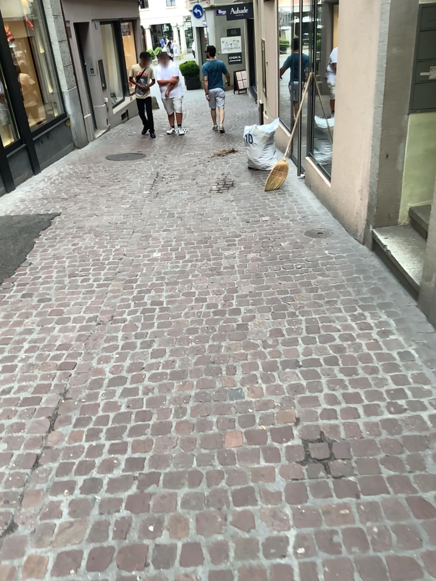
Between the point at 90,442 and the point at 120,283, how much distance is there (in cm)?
176

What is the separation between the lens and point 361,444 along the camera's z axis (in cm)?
207

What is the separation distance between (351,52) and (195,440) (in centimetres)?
328

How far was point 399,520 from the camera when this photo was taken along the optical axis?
68.2 inches

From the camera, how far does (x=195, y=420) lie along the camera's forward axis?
2309 millimetres

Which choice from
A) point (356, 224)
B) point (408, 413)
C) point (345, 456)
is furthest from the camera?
point (356, 224)

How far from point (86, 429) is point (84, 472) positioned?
0.90ft

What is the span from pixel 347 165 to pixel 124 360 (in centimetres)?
269

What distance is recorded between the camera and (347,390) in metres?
2.40

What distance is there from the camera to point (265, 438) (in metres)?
2.16

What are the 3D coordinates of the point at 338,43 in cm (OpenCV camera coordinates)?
(106, -210, 420)

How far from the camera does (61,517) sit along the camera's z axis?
6.15 feet

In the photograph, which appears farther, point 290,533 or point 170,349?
point 170,349

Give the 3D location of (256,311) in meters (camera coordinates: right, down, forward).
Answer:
(0.27, 0.18, 3.23)

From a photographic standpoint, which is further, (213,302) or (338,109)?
(338,109)

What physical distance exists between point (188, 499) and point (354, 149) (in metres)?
3.14

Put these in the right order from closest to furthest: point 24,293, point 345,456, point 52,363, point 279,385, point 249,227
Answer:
point 345,456, point 279,385, point 52,363, point 24,293, point 249,227

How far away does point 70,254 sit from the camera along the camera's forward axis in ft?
14.7

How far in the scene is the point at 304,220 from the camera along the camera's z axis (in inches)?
192

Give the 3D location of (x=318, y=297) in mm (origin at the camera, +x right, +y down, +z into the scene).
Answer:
(696, 91, 3326)

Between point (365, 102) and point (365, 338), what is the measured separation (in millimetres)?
1848

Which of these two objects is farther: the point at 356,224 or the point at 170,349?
the point at 356,224

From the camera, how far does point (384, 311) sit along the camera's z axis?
307cm
